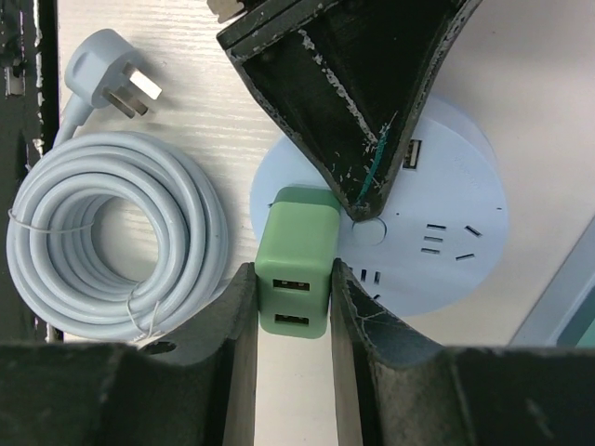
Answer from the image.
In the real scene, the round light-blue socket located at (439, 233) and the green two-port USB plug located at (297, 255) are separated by 6.6 cm, point to point.
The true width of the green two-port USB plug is 2.5 cm.
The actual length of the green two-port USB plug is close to 6.0 cm.
